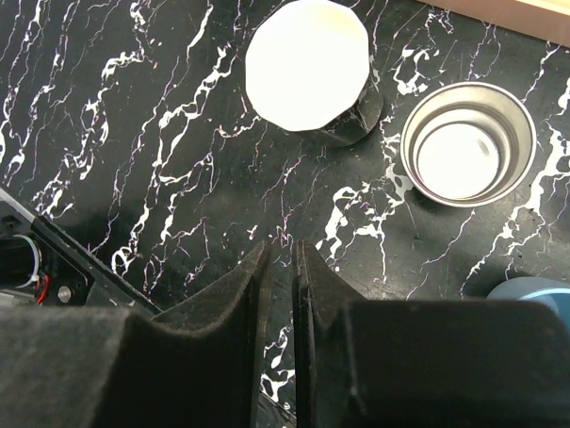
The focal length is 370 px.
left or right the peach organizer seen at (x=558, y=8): right
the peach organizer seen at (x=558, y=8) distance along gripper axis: 17.3 centimeters
